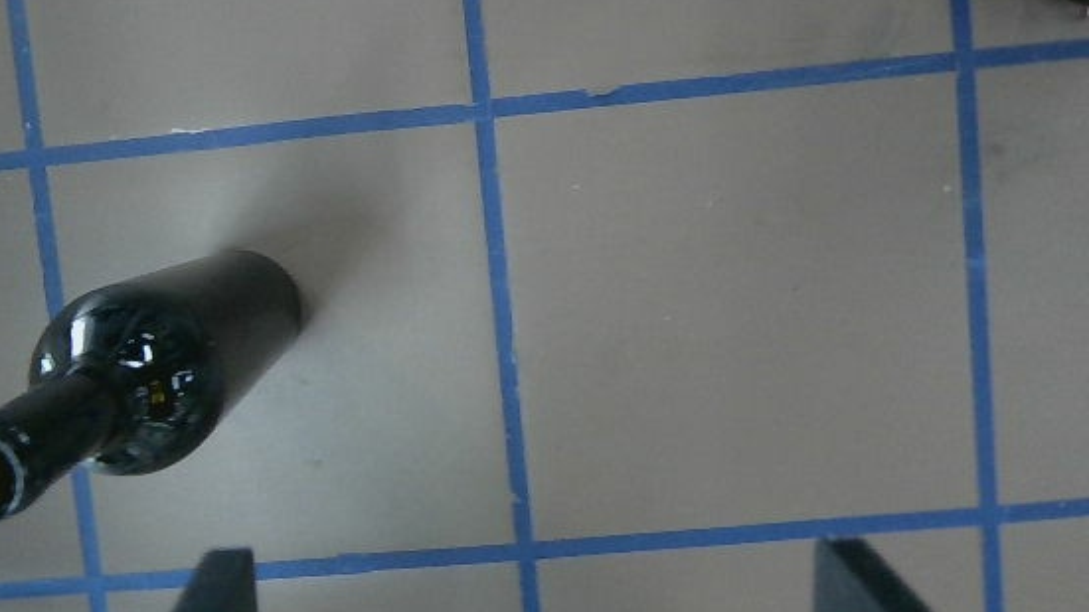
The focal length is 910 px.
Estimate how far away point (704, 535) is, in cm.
48.9
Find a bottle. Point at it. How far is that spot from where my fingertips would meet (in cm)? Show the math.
Where the fingertips would meet: pixel (530, 561), depth ~ 16.0 cm
Bottle: pixel (147, 358), depth ~ 32.4 cm
Ahead = object depth - fingertip depth = 32.4 - 16.0 = 16.4 cm
Right of the fingertips ~ -12.5 cm
Down from the fingertips ~ -1.0 cm
Total distance = sqrt(ahead**2 + right**2 + down**2) = sqrt(16.4**2 + (-12.5)**2 + (-1.0)**2) = 20.6 cm
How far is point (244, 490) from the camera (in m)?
0.499
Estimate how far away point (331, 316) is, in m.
0.489
